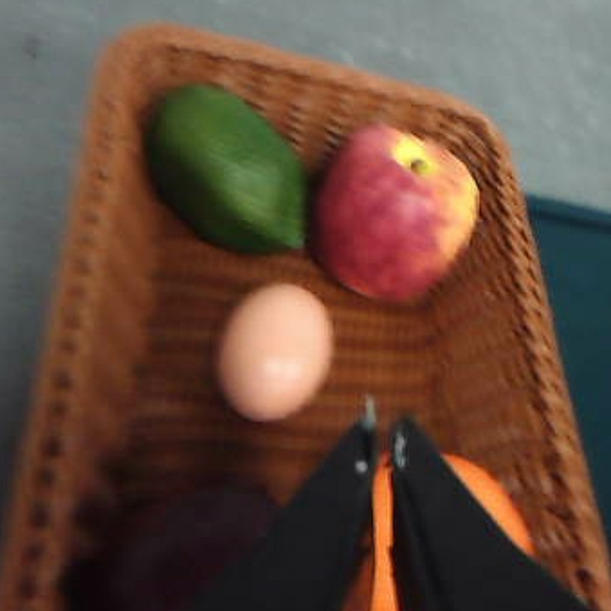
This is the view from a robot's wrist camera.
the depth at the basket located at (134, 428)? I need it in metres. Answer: 0.310 m.
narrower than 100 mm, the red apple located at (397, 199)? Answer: yes
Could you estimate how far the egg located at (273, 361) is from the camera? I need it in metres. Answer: Depth: 0.305 m.
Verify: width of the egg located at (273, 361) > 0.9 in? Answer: yes
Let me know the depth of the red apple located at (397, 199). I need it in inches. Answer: Close to 13.3 in.
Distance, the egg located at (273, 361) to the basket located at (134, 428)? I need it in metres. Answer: My estimate is 0.059 m.
